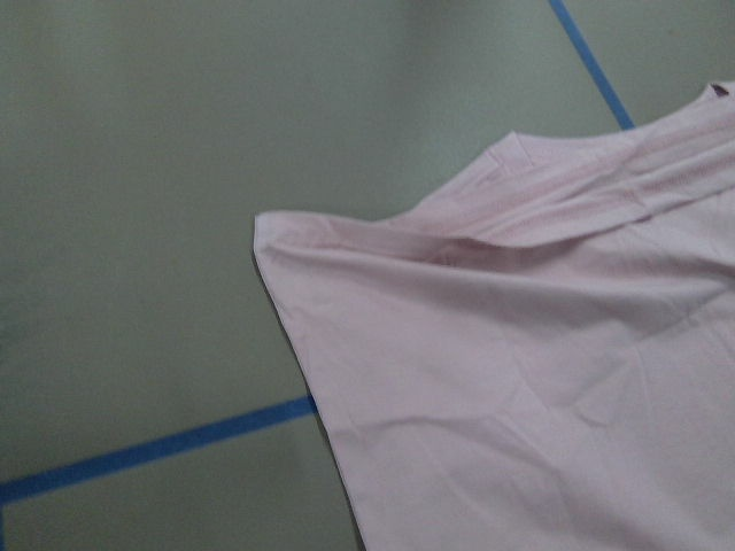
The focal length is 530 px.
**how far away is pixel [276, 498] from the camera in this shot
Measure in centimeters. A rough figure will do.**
about 25 cm

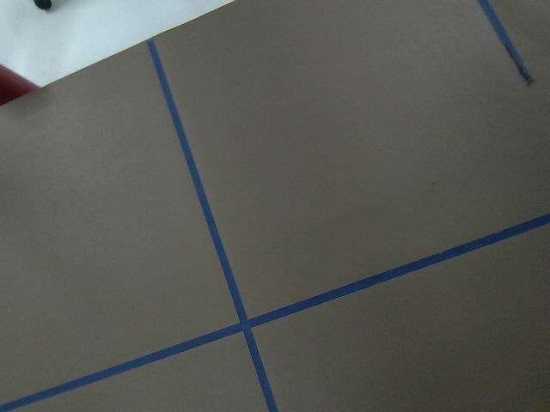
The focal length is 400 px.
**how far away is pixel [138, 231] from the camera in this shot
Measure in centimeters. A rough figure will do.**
about 50 cm

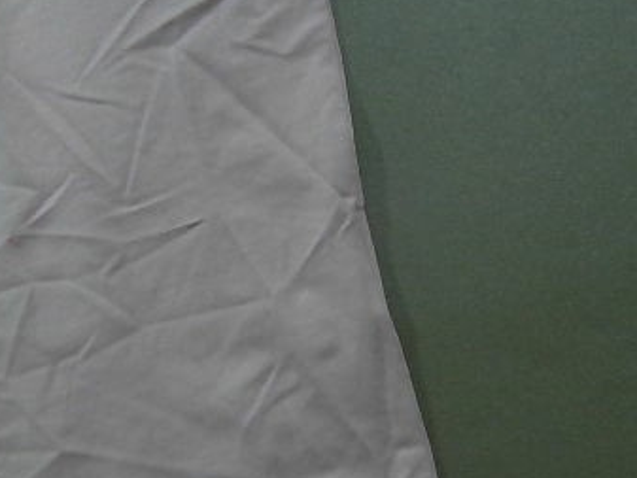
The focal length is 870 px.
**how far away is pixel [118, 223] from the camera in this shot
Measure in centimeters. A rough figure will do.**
about 27 cm

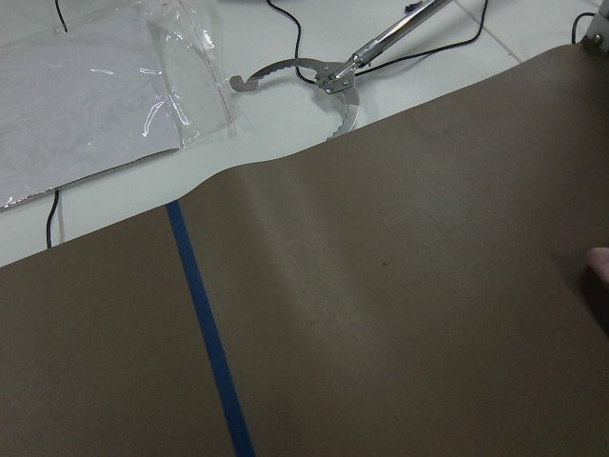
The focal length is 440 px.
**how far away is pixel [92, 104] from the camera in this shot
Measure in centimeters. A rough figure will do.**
about 56 cm

